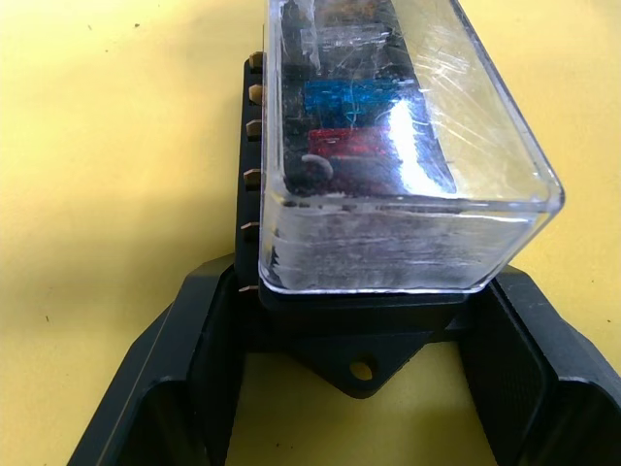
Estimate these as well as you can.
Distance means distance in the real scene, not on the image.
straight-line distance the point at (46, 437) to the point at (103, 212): 6 centimetres
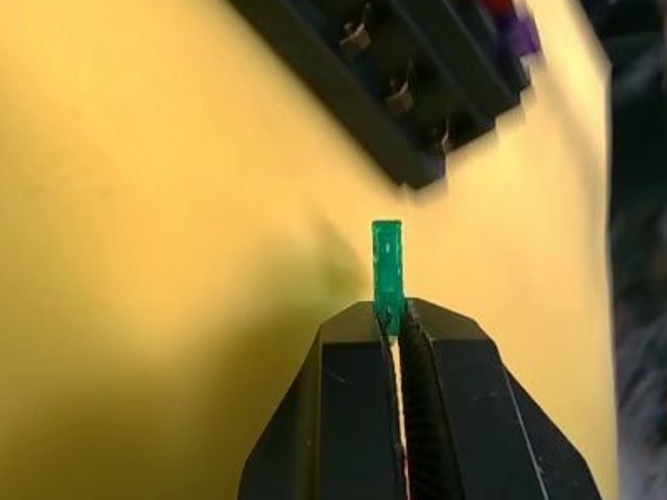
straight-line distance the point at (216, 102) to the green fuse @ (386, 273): 4 centimetres
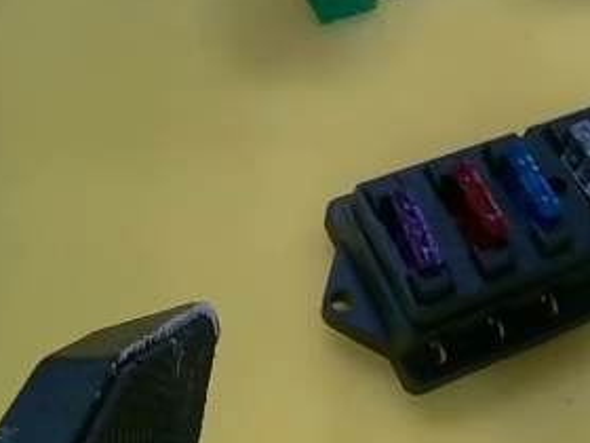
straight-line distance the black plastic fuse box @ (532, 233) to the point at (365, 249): 4 centimetres
